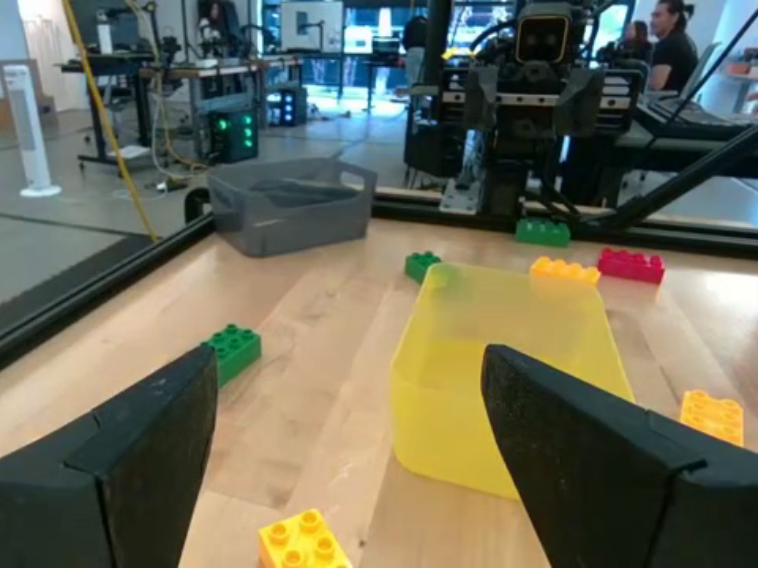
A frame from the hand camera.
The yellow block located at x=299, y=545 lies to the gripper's left.
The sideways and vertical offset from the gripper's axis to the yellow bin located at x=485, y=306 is 13 centimeters right and 10 centimeters down.
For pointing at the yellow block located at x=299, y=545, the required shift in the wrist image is down.
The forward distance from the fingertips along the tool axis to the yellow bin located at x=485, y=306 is 29 centimeters.
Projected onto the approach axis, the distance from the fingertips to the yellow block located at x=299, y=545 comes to 8 centimeters.
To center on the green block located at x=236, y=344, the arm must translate left.
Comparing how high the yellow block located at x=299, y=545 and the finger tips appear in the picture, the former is lower.
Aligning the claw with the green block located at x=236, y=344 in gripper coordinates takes 6 centimeters left and 12 centimeters down.
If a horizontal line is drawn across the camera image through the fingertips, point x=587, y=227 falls above it.
